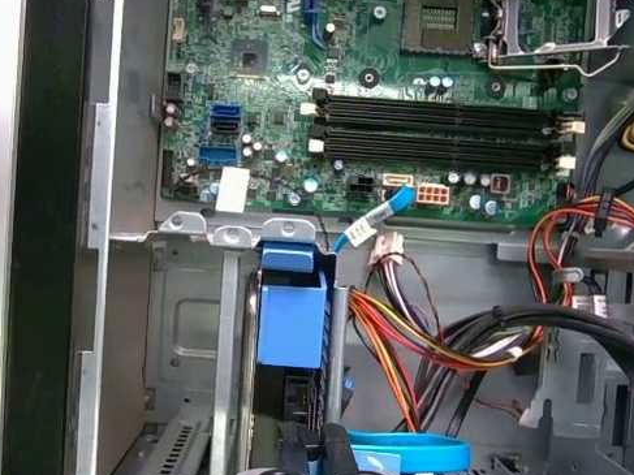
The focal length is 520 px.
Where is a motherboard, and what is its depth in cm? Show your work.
Pixel: (337, 65)
Edge pixels: (167, 63), (581, 79)
Size in the image = √((581 - 167)² + (79 - 63)²) = 414 px
Actual size ≈ 24.4 cm
Depth = focal length · actual size / size in the image = 520 · 24.4 / 414 = 30.6 cm
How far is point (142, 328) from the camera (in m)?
0.308
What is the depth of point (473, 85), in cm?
30.2
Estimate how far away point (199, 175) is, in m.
0.305
